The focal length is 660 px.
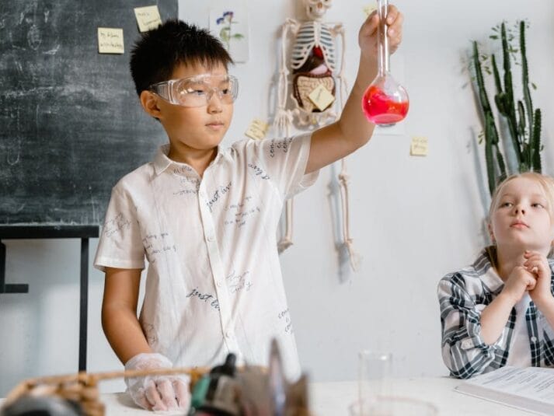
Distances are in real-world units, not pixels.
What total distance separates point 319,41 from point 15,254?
4.97 feet

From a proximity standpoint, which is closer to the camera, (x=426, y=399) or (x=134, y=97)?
(x=426, y=399)

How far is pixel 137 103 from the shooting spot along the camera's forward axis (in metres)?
2.61

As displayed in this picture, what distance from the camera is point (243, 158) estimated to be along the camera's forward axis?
1.59 metres

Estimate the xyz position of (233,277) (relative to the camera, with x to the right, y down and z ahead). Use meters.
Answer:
(-0.10, 0.15, 1.48)

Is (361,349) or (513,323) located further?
(361,349)

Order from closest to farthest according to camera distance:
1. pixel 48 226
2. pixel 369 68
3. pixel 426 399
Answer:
pixel 426 399 → pixel 369 68 → pixel 48 226

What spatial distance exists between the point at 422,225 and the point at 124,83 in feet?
4.65

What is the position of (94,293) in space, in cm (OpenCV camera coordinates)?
(-74, 35, 274)

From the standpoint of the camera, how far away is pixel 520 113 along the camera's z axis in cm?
284

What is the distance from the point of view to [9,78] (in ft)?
8.37

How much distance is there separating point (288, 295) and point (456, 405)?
68.8 inches

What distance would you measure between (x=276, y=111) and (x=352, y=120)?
1375 mm

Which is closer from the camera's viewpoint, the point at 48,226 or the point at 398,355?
the point at 48,226

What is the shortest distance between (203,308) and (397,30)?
0.71 m

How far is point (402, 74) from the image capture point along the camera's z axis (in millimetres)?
2933

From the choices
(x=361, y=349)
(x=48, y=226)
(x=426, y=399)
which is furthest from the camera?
(x=361, y=349)

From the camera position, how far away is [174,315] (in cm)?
145

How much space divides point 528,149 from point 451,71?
0.50m

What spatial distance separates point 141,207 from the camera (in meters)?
1.50

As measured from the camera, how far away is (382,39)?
4.16 ft

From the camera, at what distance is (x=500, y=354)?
1.50 metres

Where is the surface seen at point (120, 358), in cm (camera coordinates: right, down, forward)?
(-32, 31, 139)
